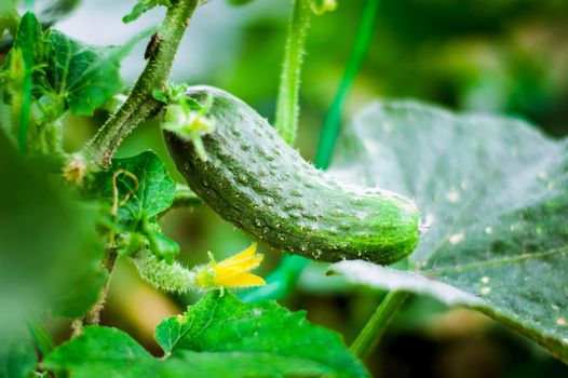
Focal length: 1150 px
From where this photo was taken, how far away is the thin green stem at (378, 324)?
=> 0.529 m
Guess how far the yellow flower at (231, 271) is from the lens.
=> 0.453 m
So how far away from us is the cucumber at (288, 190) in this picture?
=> 0.465 m
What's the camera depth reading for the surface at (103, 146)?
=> 0.432 m
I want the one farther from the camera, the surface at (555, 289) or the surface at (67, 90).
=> the surface at (555, 289)
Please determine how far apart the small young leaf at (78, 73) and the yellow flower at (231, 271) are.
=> 0.097 m
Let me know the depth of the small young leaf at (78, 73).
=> 0.427 m
